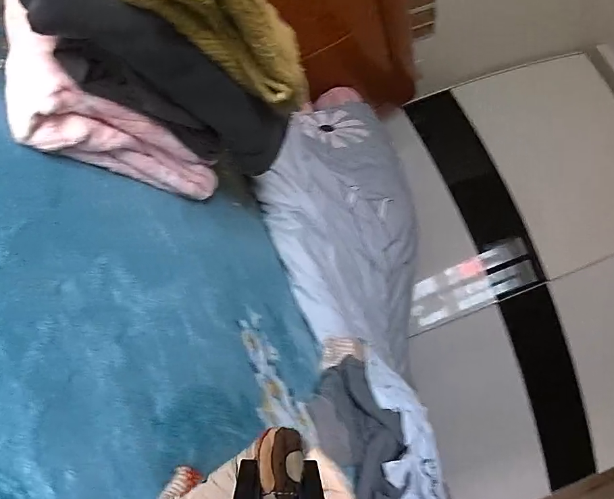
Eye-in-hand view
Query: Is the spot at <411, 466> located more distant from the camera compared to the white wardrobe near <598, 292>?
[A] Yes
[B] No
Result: B
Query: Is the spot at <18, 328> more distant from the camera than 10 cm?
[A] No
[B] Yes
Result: B
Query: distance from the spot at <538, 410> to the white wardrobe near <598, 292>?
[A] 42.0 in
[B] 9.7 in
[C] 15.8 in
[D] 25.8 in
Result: D
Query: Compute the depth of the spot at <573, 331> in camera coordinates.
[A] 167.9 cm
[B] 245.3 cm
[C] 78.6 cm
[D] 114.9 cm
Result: A
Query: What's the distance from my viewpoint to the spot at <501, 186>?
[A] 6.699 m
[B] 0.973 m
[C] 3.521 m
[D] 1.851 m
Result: D
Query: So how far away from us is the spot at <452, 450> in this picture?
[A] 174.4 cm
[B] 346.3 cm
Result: A
